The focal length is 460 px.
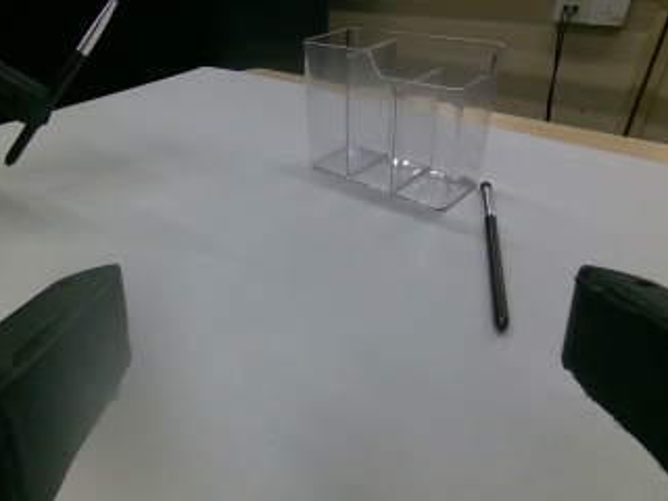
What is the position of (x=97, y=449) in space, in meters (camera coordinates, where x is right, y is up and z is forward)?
(-0.097, -0.081, 0.178)

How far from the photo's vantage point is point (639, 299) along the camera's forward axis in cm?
7.0

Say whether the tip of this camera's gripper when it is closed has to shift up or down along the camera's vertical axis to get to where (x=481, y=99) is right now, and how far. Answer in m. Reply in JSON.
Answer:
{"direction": "up", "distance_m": 0.102}

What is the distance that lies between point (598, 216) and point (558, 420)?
178 mm

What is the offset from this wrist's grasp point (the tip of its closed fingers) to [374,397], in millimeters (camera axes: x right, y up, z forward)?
(16, -57, 85)

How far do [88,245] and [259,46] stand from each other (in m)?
1.064

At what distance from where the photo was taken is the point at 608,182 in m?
0.352

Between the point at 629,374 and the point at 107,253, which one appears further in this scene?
the point at 107,253

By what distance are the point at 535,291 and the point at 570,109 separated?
1378 millimetres

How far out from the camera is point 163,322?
0.236 meters

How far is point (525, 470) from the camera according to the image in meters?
0.172

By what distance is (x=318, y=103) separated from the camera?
1.125ft

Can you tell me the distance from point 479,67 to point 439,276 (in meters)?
0.151

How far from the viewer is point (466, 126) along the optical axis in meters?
0.292

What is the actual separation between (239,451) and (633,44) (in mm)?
1494

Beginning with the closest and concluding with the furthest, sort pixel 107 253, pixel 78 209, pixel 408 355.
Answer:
1. pixel 408 355
2. pixel 107 253
3. pixel 78 209

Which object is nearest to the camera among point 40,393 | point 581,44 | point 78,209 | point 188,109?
point 40,393

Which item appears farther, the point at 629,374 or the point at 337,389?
the point at 337,389

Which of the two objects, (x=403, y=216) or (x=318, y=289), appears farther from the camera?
(x=403, y=216)

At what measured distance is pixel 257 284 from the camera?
260 mm

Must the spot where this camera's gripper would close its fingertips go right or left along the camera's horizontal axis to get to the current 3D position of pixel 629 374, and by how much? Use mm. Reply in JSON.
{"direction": "right", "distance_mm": 43}

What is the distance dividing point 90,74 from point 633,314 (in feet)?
3.341

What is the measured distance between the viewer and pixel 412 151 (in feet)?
1.014

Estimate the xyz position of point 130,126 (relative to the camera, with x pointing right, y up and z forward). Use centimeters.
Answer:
(-22.2, 13.5, 47.8)

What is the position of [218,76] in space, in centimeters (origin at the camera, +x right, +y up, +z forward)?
(-16.5, 24.8, 63.4)

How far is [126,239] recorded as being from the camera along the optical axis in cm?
30.1

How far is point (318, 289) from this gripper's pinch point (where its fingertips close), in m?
0.146
